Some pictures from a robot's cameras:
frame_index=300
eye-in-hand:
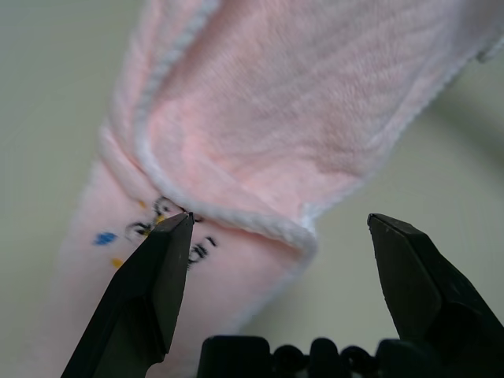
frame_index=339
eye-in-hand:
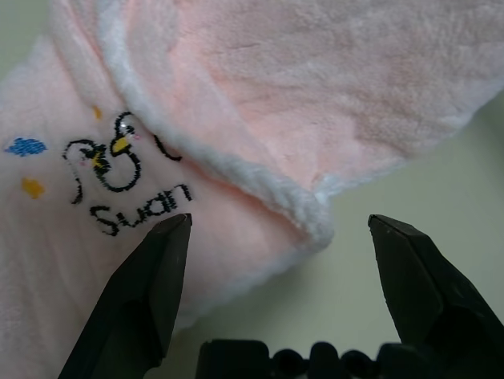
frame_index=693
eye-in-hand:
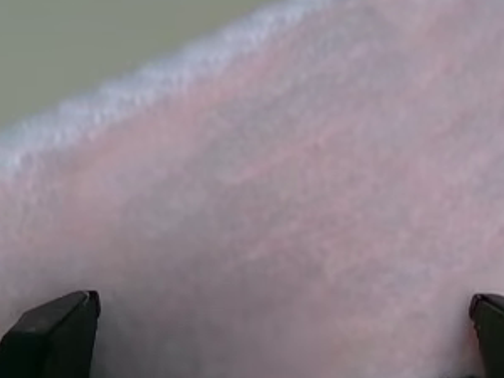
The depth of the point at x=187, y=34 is 16.9 cm.
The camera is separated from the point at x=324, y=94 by 16.0 cm.
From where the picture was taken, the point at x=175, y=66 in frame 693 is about 16.2 cm away.
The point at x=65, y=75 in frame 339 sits 11.6 cm from the camera.
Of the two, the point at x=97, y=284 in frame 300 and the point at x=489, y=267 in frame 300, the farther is the point at x=489, y=267 in frame 300.
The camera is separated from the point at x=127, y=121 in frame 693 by 15.2 cm.
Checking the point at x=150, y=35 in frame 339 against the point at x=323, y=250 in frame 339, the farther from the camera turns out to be the point at x=323, y=250 in frame 339.
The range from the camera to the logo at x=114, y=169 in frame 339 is 11.5 cm.
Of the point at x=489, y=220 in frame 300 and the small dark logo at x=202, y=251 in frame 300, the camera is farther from the point at x=489, y=220 in frame 300.
